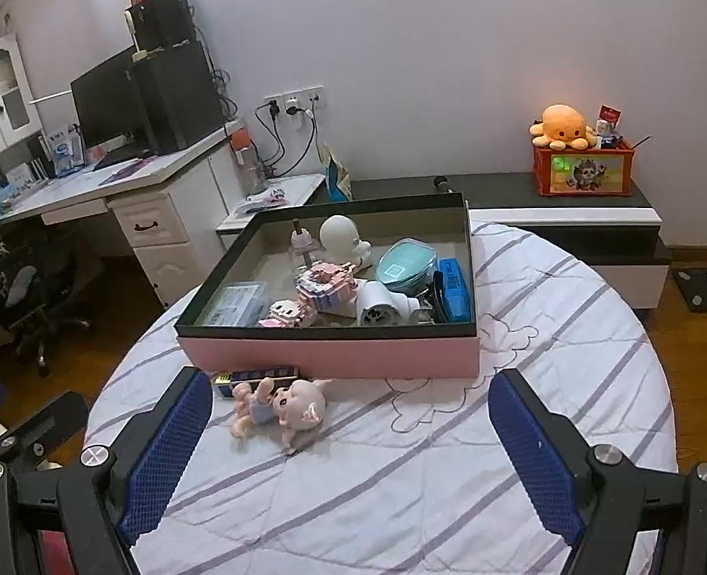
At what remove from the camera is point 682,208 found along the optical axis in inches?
46.93

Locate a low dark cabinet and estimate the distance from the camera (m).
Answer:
(564,204), 1.095 m

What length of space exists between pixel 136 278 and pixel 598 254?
229.8 centimetres

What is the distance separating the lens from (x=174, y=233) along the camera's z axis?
4.028ft

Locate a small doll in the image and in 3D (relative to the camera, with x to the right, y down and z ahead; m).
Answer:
[284, 407], at (-0.053, 0.093, 0.302)

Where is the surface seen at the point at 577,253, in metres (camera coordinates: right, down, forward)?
(0.669, -0.094, 1.069)

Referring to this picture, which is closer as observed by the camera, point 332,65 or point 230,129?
point 332,65

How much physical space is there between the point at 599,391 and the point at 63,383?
199.8 cm

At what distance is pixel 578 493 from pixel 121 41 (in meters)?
2.072

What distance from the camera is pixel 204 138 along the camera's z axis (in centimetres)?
132.7

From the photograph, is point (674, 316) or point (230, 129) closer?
point (674, 316)

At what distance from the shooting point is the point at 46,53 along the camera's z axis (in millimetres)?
1470

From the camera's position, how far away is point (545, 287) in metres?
0.381

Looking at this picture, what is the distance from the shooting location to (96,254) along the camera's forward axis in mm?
2352

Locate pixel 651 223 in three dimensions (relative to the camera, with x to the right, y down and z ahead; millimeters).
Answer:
(874, -175, 934)

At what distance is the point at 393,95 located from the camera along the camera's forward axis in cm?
129.8

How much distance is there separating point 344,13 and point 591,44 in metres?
0.854

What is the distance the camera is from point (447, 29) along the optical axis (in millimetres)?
1107

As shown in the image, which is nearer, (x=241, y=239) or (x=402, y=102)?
(x=241, y=239)

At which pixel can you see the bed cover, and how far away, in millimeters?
(387, 506), 245 millimeters
